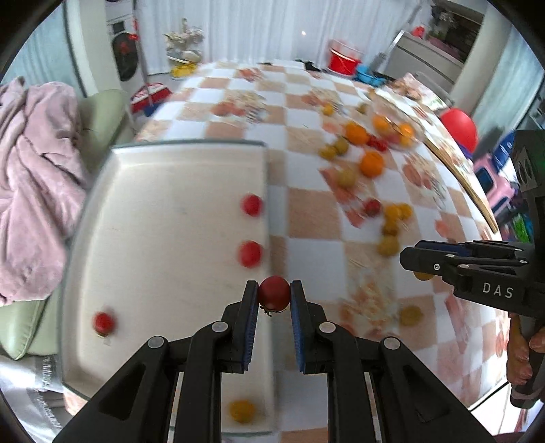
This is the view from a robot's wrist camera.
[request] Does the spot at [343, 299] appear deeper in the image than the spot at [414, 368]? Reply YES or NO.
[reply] YES
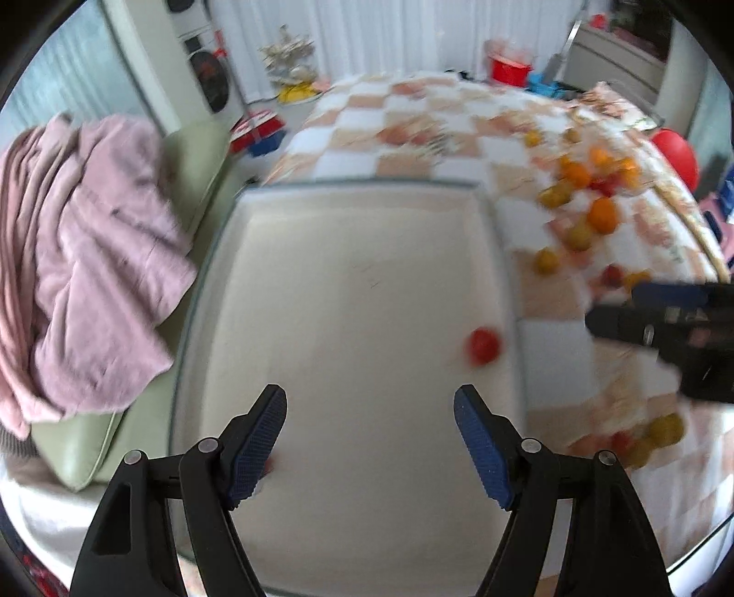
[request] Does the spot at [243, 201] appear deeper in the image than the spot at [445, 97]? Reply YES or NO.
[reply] NO
